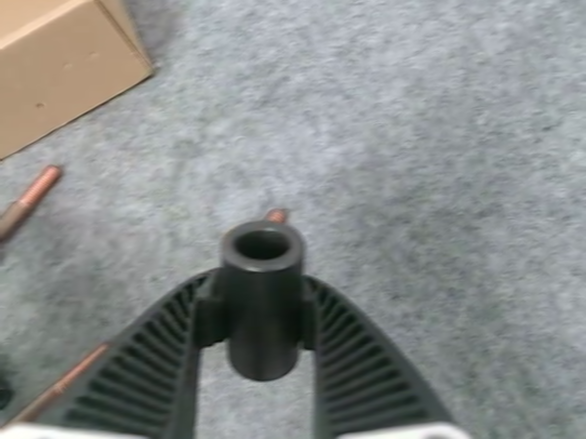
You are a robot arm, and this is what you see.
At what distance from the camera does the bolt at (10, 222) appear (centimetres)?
Its depth is about 27.8 cm.

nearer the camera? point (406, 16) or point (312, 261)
Point (312, 261) is closer to the camera.

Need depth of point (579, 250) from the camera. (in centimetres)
21.7 cm from the camera.

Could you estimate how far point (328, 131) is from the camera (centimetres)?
That's 26.5 cm.

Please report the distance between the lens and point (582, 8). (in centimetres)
Point (582, 8) sits about 26.1 cm away.

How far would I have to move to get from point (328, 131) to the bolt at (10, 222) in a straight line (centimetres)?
Looks like 18.8 cm.

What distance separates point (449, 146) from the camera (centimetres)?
It's roughly 24.7 cm from the lens.

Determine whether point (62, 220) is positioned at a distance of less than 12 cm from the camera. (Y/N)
N

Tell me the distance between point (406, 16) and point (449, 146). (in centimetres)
It's about 8.9 cm.

